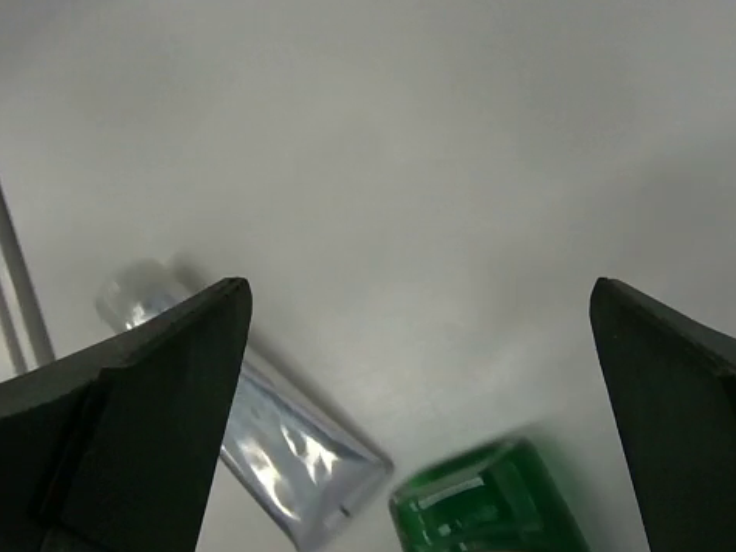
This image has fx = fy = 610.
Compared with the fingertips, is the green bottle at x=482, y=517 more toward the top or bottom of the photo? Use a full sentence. The green bottle at x=482, y=517 is nearer the bottom of the photo than the fingertips.
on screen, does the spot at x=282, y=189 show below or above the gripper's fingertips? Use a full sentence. The spot at x=282, y=189 appears above the gripper's fingertips in the image.
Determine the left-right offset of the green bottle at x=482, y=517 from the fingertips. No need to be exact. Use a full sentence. The horizontal offset in the image from the tool tip to the green bottle at x=482, y=517 is 0.03 m to the right.
